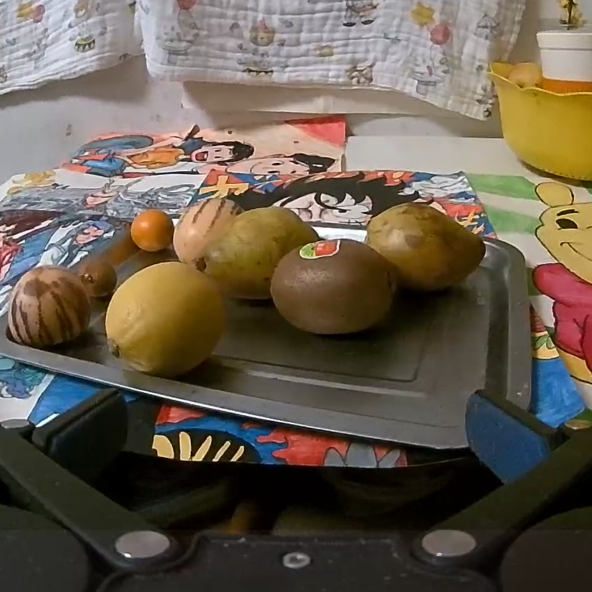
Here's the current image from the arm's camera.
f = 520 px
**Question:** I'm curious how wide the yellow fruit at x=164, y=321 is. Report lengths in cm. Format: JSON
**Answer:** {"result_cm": 5.5}

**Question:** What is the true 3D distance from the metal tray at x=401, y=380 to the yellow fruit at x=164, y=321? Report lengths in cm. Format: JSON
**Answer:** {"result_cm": 11.6}

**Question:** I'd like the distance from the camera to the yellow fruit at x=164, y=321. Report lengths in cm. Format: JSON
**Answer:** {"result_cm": 23.2}

